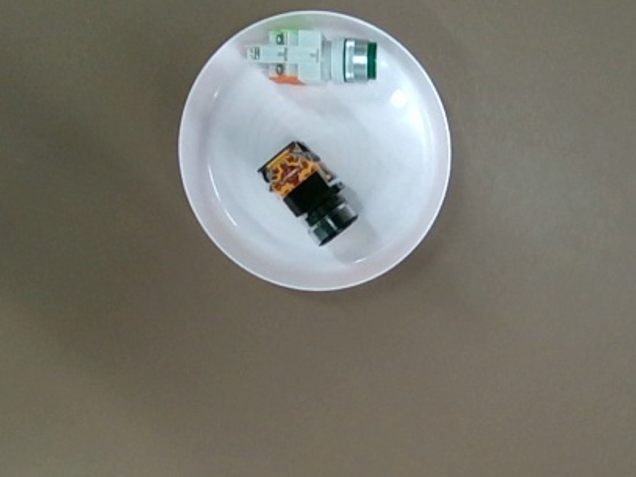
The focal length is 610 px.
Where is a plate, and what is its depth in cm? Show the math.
Pixel: (378, 132)
Edge pixels: (315, 11), (315, 290)
Size in the image = 290 − 11 = 279 px
True size ≈ 18.3 cm
Distance from the camera = focal length × true size / size in the image = 610 × 18.3 / 279 = 40.0 cm
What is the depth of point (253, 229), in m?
0.432
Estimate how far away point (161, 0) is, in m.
0.403
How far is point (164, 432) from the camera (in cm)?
47.7
